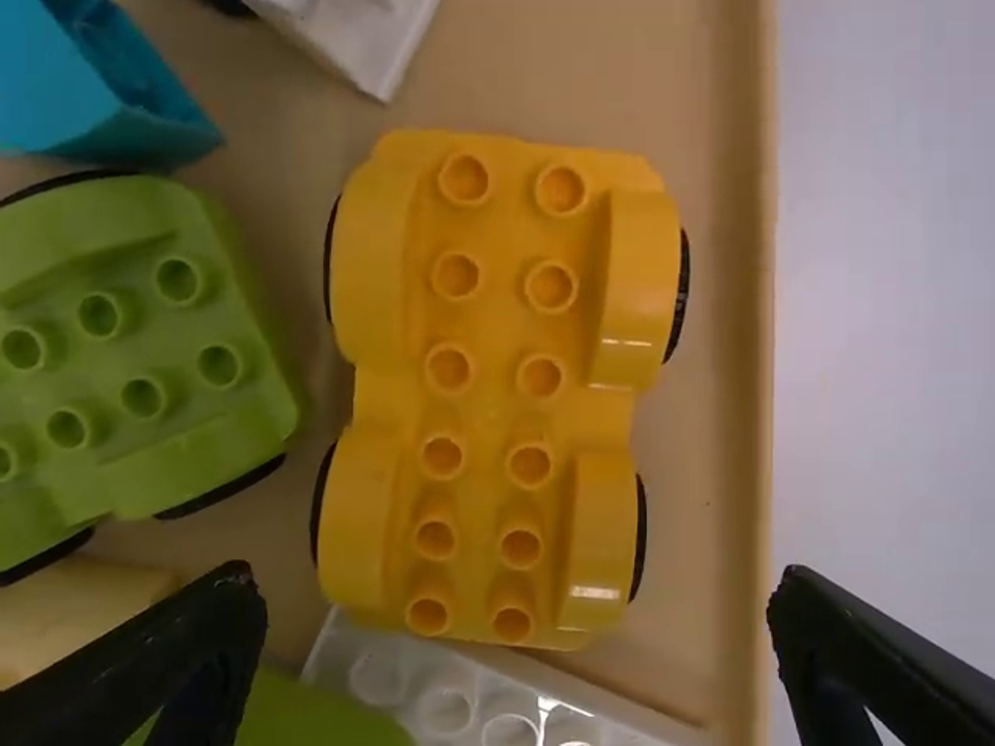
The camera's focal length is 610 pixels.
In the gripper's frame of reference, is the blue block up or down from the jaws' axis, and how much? About 0.071 metres up.
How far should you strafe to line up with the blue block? Probably 0.065 metres left.
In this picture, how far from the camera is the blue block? It's 0.092 metres away.
